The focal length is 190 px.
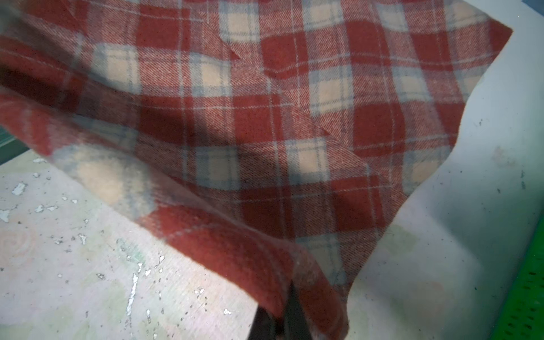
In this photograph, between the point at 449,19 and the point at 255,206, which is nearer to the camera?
the point at 255,206

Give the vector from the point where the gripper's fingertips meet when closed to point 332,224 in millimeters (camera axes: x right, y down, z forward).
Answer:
(55, -7, 89)

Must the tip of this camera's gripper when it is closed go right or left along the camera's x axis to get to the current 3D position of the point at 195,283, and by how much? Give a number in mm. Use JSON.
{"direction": "left", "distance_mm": 74}

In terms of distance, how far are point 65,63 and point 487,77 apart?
46.3 centimetres

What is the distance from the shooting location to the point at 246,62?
203 mm

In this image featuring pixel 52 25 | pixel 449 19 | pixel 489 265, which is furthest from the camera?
pixel 449 19

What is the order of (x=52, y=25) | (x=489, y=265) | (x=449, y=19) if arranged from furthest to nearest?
1. (x=449, y=19)
2. (x=489, y=265)
3. (x=52, y=25)

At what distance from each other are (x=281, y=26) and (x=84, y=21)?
19.4cm

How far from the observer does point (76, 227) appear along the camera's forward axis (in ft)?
0.594

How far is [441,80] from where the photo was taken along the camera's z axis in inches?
8.47

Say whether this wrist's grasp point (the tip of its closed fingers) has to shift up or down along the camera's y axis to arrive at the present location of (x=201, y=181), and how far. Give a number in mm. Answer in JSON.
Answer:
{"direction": "up", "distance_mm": 45}

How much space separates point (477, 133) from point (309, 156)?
0.687 ft

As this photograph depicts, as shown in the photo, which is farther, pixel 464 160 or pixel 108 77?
pixel 464 160

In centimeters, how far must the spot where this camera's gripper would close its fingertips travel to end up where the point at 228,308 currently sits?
11.3

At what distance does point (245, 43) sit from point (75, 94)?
0.535 feet

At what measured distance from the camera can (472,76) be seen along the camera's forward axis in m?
0.219

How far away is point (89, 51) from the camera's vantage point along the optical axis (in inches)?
7.21

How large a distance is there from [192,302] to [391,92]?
28.2 cm

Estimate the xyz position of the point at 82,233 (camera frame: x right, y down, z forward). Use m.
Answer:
(-0.183, 0.051, 0.181)

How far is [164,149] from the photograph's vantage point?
17.7cm

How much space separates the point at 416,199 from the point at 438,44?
0.565 feet

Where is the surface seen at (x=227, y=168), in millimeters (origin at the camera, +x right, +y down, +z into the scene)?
(-47, -6, 184)

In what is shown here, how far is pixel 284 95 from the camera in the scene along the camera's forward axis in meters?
0.199

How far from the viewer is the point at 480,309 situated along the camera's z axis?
19.2cm

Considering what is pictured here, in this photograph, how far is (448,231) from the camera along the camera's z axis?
0.204 metres

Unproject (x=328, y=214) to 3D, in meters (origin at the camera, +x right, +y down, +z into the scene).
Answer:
(0.051, 0.035, 0.185)
